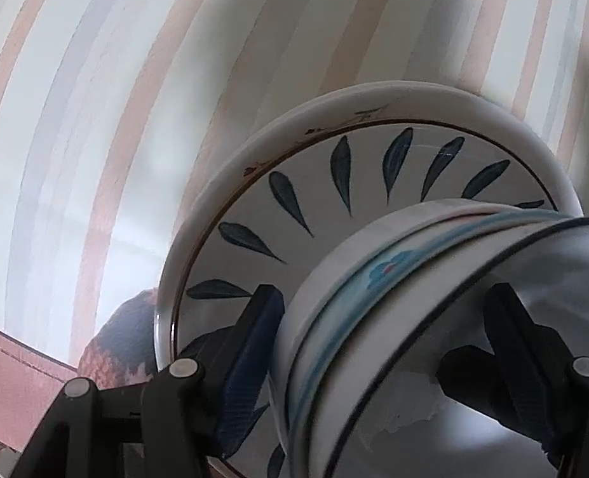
What distance is the striped tablecloth @ (126, 12) from the camera at? (in centimeters) Reply in plain English.
Answer:
Depth: 14.3 cm.
Depth of pixel (199, 418) from the viewer? (in centimeters) Reply in plain English.
Answer:
Estimated at 7.5 cm.
What depth does the camera see pixel (249, 108) at? (in centimeters) Reply in plain English.
Answer:
Its depth is about 16.1 cm.
Tell me whether pixel (298, 459) is closer to the camera than pixel (68, 46). (yes/no)
Answer:
Yes
what depth is pixel (84, 164) at
(in centimeters) Reply in plain English.
Answer:
15.5 cm or so.
the camera and pixel (500, 141) more than 40 cm apart? (yes/no)
Answer:
No
dist the striped tablecloth @ (126, 12) to pixel (500, 141)? (in centimeters) Reply in plain English.
Answer:
About 18.0 cm.
Depth estimate for pixel (284, 230), please. (in centimeters) Reply in plain English.
Answer:
Maybe 14.0 cm.
